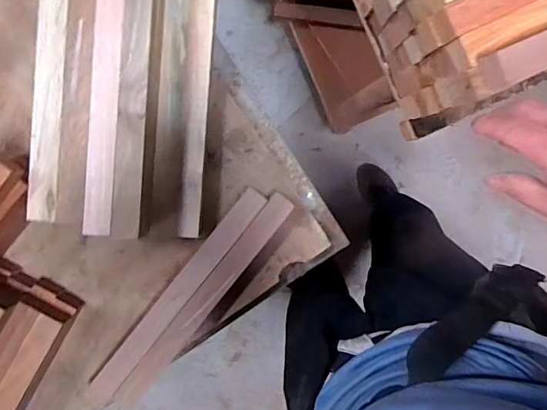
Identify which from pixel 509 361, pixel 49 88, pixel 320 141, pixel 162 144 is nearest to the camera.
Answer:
pixel 509 361

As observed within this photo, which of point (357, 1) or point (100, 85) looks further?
point (357, 1)

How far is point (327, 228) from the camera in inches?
23.88

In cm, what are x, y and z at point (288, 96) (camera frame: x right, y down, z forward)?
(4.5, -31.9, 126.5)

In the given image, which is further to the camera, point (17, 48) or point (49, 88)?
point (17, 48)

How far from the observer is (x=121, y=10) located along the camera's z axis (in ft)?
1.56

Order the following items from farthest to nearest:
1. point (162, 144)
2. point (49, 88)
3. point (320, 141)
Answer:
point (320, 141) → point (162, 144) → point (49, 88)

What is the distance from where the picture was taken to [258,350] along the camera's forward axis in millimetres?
1344

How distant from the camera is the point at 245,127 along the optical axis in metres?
0.58

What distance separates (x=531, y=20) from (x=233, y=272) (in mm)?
419

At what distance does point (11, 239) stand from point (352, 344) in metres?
0.44

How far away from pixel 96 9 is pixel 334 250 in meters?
0.41

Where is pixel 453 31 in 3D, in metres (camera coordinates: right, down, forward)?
(0.161, -0.156, 0.382)

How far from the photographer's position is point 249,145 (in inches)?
22.94

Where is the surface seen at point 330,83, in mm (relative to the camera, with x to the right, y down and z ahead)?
(148, -318, 1130)

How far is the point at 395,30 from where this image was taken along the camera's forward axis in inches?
19.59

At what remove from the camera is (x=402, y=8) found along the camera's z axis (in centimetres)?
44.8

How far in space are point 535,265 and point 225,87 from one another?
120.1 cm

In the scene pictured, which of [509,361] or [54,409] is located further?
[54,409]

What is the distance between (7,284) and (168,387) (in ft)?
2.94

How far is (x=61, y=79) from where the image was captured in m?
0.48

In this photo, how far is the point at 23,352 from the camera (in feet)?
1.77

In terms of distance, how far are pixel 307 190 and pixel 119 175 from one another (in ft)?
0.80
